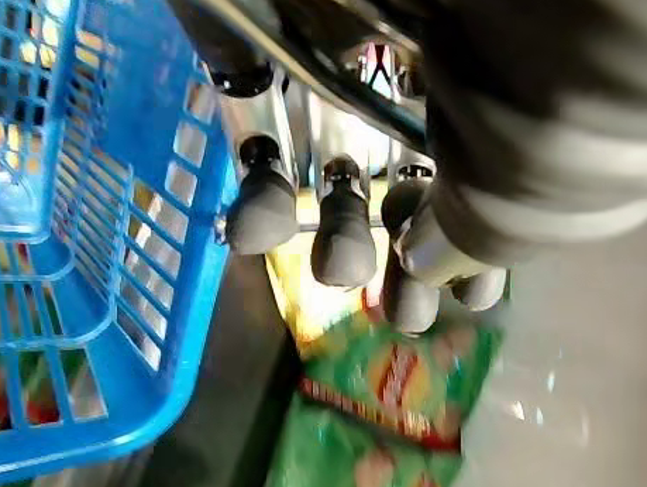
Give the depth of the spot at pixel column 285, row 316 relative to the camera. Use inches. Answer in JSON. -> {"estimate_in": 16.8}
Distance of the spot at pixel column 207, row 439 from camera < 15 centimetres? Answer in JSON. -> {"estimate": false}
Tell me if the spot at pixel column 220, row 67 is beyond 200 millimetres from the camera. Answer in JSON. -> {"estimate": false}
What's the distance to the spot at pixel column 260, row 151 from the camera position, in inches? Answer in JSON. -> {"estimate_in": 4.8}
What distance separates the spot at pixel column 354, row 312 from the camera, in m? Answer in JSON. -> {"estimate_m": 0.419}
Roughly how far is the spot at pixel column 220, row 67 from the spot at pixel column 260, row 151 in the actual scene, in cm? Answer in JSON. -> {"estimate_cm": 2.3}
